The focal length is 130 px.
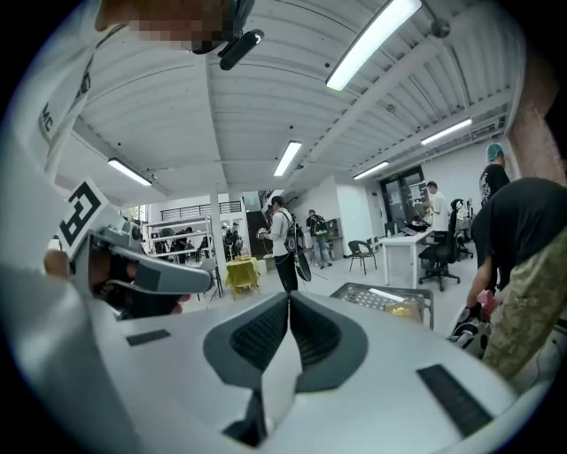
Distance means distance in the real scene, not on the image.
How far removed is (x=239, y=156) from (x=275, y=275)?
3.098m

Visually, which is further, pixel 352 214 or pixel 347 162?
pixel 352 214

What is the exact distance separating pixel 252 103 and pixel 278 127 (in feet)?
2.140

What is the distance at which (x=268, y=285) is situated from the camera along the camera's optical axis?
2.843 m

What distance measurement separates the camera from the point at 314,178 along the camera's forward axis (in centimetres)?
450.7

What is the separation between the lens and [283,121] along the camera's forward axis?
1855 millimetres

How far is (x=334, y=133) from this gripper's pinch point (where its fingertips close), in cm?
274.8

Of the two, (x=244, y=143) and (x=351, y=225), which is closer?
(x=244, y=143)

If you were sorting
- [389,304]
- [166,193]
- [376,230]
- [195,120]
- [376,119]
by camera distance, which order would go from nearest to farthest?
[389,304]
[195,120]
[376,119]
[166,193]
[376,230]

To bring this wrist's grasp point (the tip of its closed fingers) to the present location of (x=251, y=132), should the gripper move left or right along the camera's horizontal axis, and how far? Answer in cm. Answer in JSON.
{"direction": "left", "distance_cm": 63.7}

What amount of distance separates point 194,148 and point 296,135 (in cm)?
190.8

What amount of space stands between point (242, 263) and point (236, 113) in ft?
7.794

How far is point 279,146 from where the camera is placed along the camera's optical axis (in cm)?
255.0

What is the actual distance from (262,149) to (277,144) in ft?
1.086

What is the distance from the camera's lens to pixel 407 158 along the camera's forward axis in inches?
116.18

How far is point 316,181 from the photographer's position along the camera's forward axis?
475.1cm

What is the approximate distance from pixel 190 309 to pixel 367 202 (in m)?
5.894

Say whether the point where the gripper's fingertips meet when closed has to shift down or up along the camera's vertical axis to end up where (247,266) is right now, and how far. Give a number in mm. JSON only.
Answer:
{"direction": "down", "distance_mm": 704}

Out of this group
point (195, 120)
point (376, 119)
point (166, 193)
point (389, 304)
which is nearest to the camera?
point (389, 304)

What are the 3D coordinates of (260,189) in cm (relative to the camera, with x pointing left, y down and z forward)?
(92.4, -118.5, 420.7)

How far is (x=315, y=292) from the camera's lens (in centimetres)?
222.7

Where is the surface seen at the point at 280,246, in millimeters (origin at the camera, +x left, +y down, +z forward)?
(118, 291, 1915)

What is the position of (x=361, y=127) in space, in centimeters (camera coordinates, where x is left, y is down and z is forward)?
(-143.9, -194.0, 209.3)

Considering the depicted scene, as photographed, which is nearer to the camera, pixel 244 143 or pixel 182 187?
pixel 244 143

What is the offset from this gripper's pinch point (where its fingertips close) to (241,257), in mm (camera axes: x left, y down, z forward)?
(879, 543, 2301)

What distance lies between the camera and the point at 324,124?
2.013m

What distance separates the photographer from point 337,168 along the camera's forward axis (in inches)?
153.46
